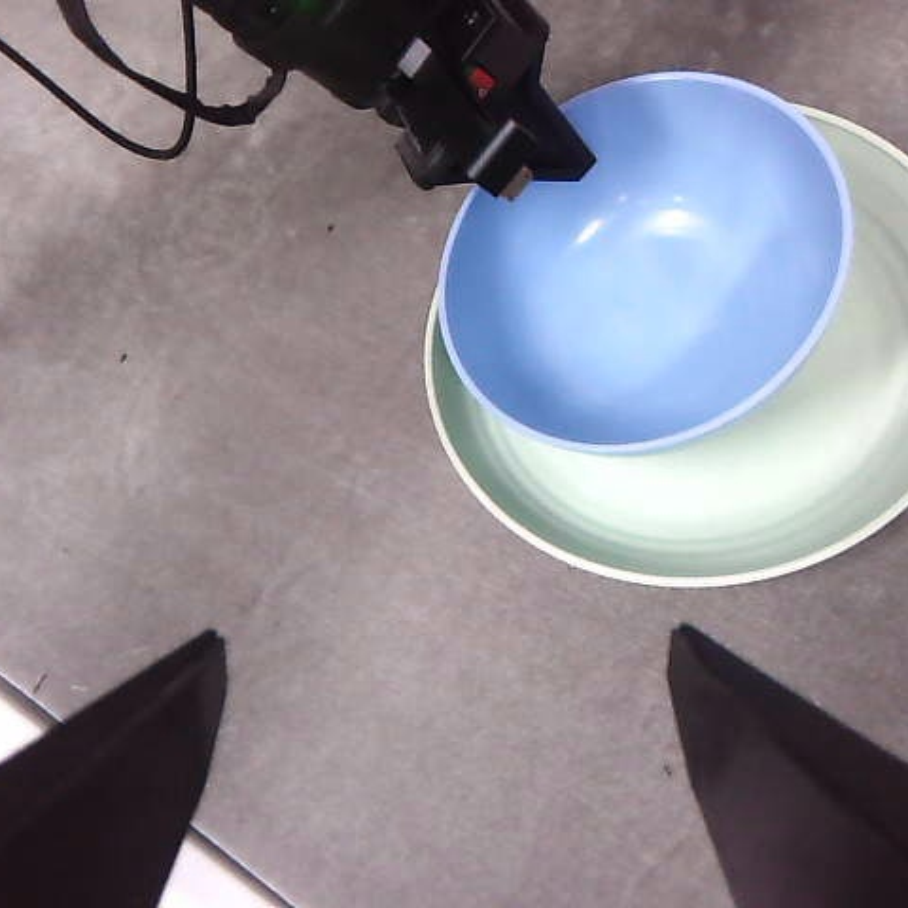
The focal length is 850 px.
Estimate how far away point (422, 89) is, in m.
0.272
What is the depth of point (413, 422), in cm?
36.4
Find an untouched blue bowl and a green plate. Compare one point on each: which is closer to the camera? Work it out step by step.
Untouched blue bowl: pixel (627, 307), depth ≈ 33.8 cm
Green plate: pixel (778, 492), depth ≈ 30.6 cm
Depths: 30.6 < 33.8
Answer: green plate
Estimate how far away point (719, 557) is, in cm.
29.9
